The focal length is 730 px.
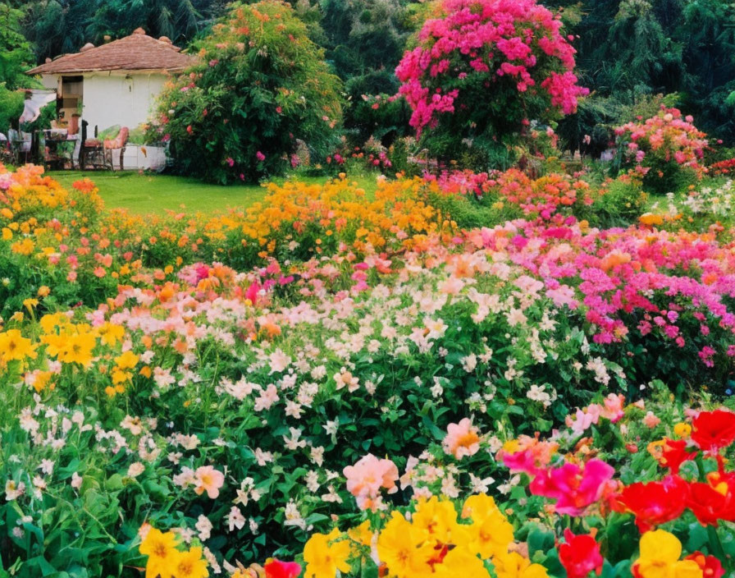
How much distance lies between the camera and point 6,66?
64.2 feet

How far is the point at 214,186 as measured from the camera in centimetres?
1285

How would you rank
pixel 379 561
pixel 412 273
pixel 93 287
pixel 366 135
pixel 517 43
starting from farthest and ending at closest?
1. pixel 366 135
2. pixel 517 43
3. pixel 93 287
4. pixel 412 273
5. pixel 379 561

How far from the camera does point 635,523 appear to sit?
1.42m

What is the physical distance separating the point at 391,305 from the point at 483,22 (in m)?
7.81

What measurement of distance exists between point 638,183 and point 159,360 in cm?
859

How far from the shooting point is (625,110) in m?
17.4

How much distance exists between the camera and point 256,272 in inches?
216

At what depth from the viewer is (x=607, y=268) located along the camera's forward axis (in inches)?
156

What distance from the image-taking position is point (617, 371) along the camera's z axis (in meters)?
3.42

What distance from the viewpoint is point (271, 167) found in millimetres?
13812

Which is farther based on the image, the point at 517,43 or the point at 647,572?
the point at 517,43

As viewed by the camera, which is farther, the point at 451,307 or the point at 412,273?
the point at 412,273

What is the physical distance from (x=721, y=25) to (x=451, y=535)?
25152mm

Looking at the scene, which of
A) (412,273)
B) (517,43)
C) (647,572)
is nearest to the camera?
(647,572)

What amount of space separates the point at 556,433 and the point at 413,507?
0.93 m

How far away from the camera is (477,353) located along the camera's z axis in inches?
125

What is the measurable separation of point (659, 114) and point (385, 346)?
501 inches

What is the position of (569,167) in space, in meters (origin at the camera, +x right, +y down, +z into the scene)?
(3.65, -2.20, 13.12)

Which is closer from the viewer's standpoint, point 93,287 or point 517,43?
point 93,287

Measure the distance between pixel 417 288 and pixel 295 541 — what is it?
5.50 ft

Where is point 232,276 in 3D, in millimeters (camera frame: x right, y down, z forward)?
(-887, -84, 4781)

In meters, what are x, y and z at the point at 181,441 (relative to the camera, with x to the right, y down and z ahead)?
(-0.63, 0.52, 2.47)
